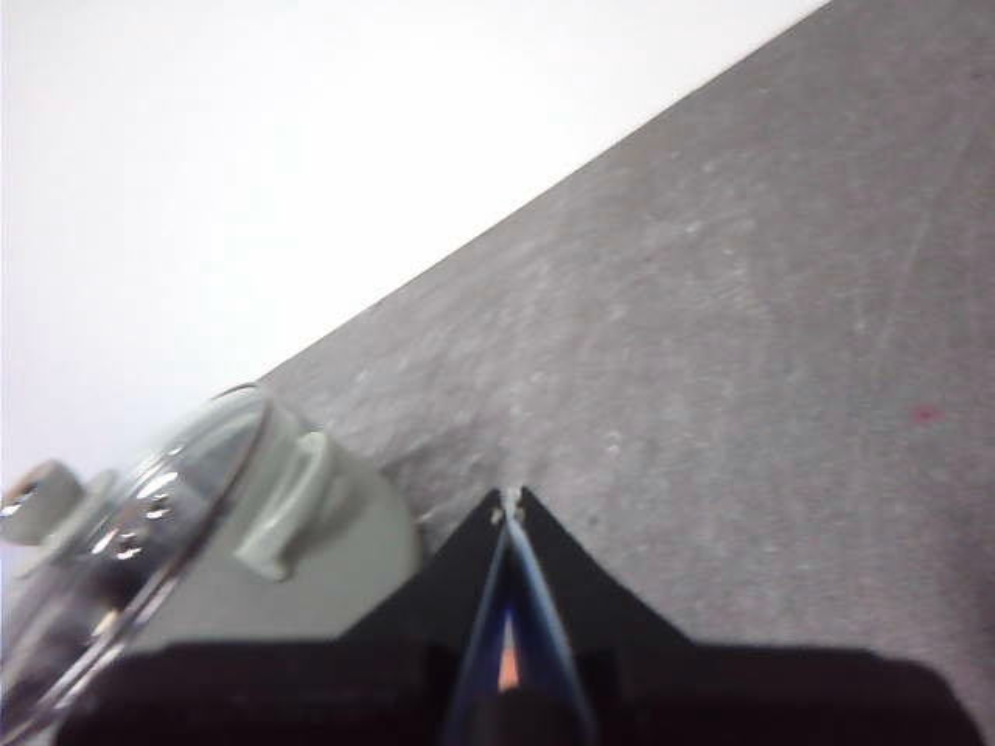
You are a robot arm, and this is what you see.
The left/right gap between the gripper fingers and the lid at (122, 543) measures 8.9 inches to the left.
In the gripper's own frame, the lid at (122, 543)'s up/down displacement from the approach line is 6.8 inches down.
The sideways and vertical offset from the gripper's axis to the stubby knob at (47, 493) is 9.0 inches to the left and 4.4 inches down.
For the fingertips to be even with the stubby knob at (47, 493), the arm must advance 7.4 inches.
